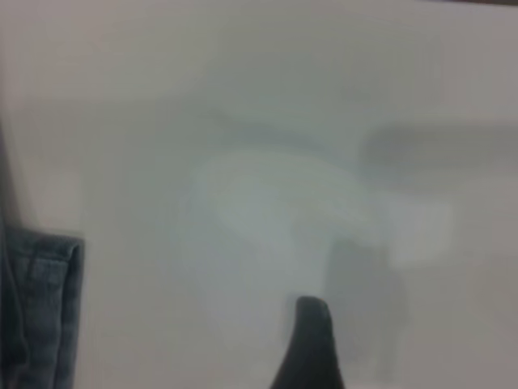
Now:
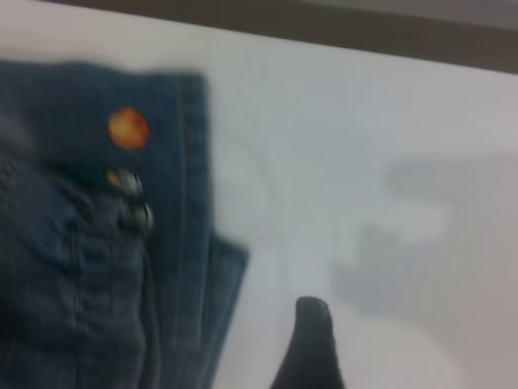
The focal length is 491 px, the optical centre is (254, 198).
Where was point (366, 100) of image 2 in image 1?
[294, 67]
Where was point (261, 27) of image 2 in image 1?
out of view
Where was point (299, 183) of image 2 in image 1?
[204, 200]
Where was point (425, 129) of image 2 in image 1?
[385, 104]
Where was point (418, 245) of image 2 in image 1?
[387, 283]
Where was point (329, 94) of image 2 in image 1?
[238, 61]
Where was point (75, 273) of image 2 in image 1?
out of view
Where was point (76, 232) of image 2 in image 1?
out of view
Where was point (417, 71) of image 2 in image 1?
[367, 17]
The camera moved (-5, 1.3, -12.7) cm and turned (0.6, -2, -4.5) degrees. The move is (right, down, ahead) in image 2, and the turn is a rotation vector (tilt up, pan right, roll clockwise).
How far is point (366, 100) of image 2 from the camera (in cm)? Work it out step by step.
Match in image 1: (294, 67)
Lens distortion: small
Without the rotation = (294, 67) rotated by (-0.6, 2, 4.5) degrees = (321, 76)
Shift in x = 321 - 366 = -45 px
Pixels from centre = 321 - 254 = 67 px
Depth = (focal length * move right - pixels from centre * move ahead) / shift = (491 * (-5) - 67 * (-12.7)) / (-45) = (-2455 - (-850.9)) / (-45) = -1604.1 / (-45) = 35.6 cm
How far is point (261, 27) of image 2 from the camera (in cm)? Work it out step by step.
Match in image 1: out of view, so can't triangulate
Depth by eye: about 39.9 cm
